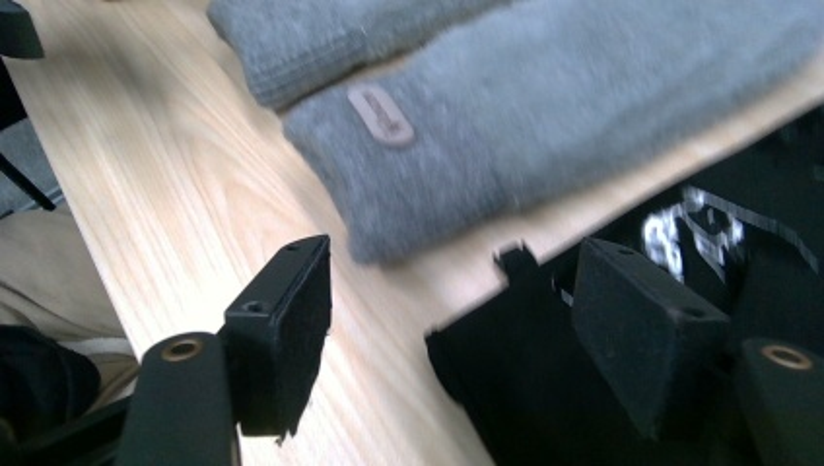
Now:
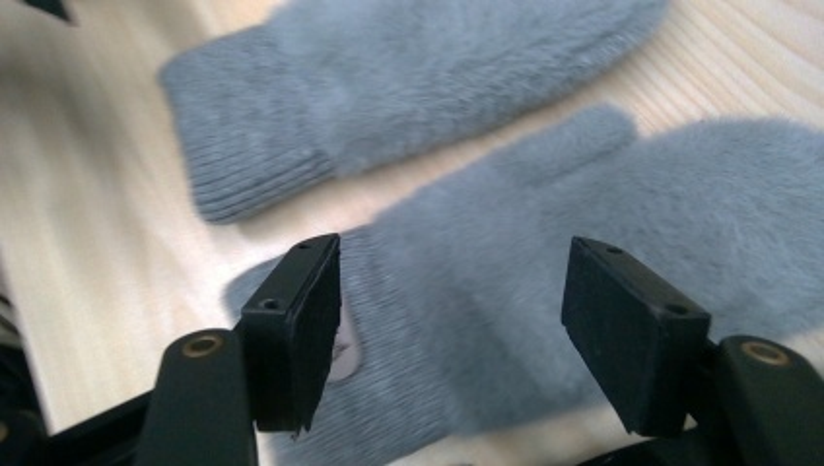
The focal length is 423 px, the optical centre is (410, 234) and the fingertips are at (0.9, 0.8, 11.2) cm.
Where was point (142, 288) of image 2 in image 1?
[194, 177]
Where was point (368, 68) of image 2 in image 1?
out of view
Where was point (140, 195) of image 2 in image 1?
[188, 113]
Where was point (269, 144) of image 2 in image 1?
[309, 26]
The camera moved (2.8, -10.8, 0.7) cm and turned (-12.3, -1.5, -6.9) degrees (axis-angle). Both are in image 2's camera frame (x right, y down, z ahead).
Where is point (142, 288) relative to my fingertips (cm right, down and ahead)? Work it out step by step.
In image 1: (194, 177)
Lens distortion: small
With the camera's turn undone = (194, 177) rotated by (12.3, 1.5, 6.9) degrees = (210, 55)
Parallax in y = 55 − 288 = -233 px
Pixels from centre = 55 − 234 = -179 px
Depth = (focal length × move down − pixels from centre × move ahead) / parallax = (423 × (-10.8) − (-179) × 0.7) / (-233) = (-4568.4 − (-125.3)) / (-233) = -4443.1 / (-233) = 19.1 cm
Right of the camera = (x − centre x) × depth / focal length = (142 − 410) × 19.1 / 423 = -12.1 cm
Down from the camera = (y − centre y) × depth / focal length = (288 − 234) × 19.1 / 423 = 2.4 cm
From the fingertips = (right, down, depth) − fingertips = (-12.1, 2.4, 19.1) − (0.9, 0.8, 11.2) = (-13.0, 1.6, 7.9) cm
Between the fingers? no
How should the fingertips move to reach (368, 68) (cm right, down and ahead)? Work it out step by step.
In image 1: out of view, so can't triangulate
Estimated depth ≈ 18.1 cm
Right of the camera = (x − centre x) × depth / focal length = (368 − 410) × 18.1 / 423 = -1.8 cm
Down from the camera = (y − centre y) × depth / focal length = (68 − 234) × 18.1 / 423 = -7.1 cm
From the fingertips = (right, down, depth) − fingertips = (-1.8, -7.1, 18.1) − (0.9, 0.8, 11.2) = (-2.7, -7.9, 6.9) cm
Between the fingers? no
